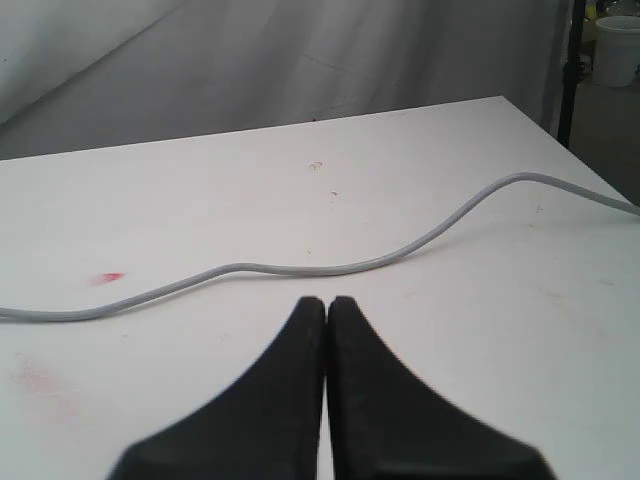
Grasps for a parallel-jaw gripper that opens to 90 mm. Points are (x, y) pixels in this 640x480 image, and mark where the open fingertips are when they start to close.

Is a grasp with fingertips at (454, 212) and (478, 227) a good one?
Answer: Yes

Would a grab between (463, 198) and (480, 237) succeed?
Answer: Yes

